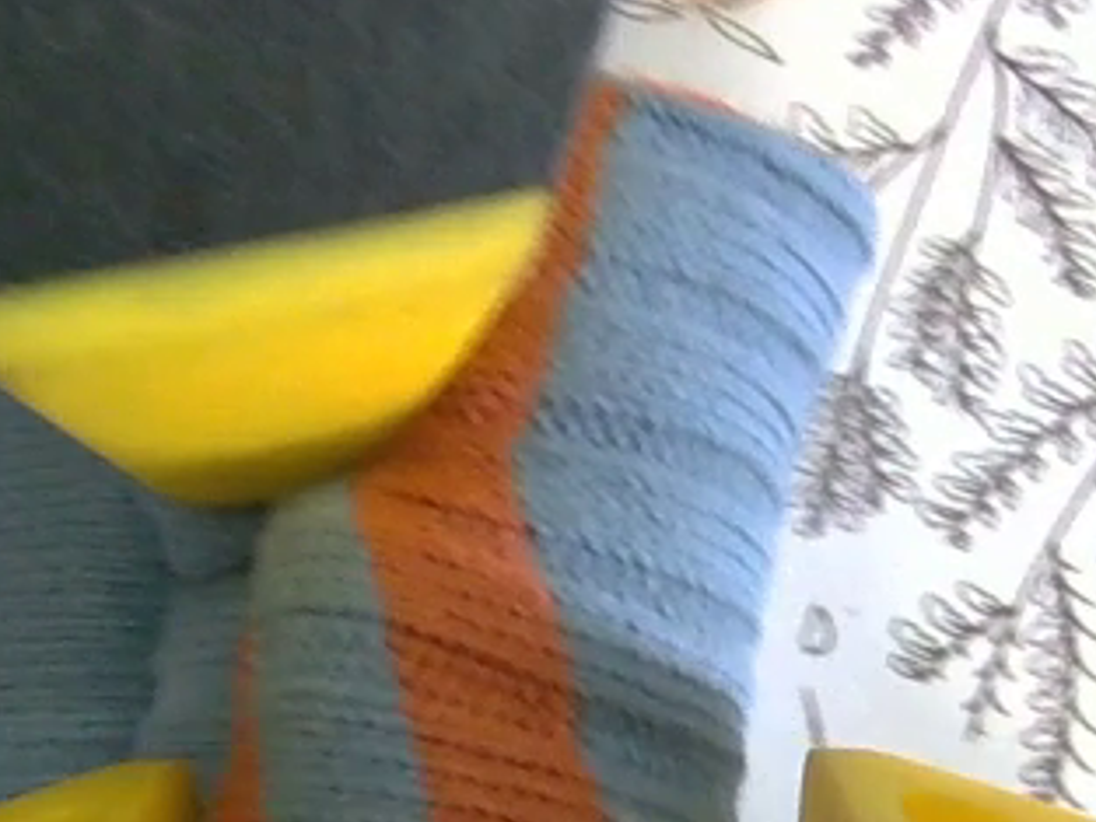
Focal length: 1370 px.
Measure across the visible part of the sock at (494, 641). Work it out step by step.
Real size ≈ 3.3 cm
Opposite edges: (251, 596), (746, 689)
Size in pixels = √((746 − 251)² + (689 − 596)²) = 504 px
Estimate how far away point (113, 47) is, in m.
0.064
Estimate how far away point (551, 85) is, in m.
0.073
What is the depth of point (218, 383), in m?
0.080
